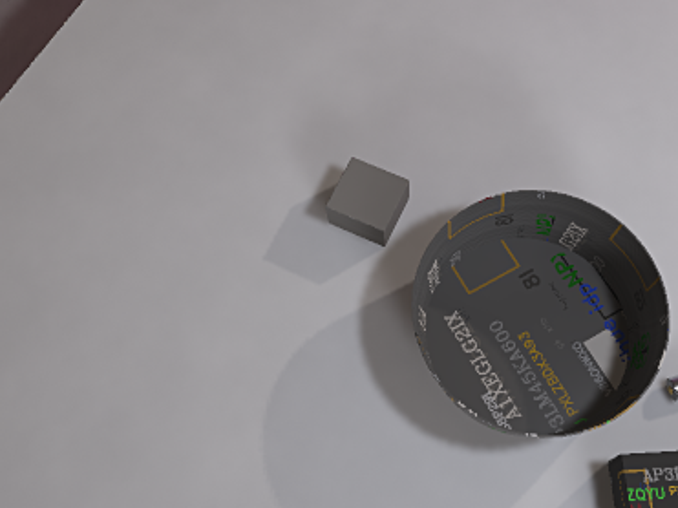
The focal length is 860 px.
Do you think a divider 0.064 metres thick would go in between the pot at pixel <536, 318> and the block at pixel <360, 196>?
No
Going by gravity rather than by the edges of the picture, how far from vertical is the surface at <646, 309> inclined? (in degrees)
9°
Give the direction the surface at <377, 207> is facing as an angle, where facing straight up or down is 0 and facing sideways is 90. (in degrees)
0°
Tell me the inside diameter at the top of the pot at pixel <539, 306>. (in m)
0.145 metres
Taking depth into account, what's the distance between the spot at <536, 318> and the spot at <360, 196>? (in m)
0.137 metres
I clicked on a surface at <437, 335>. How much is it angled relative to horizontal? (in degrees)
1°
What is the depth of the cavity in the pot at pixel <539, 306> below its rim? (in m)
0.057 metres
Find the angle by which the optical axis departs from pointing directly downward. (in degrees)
21°
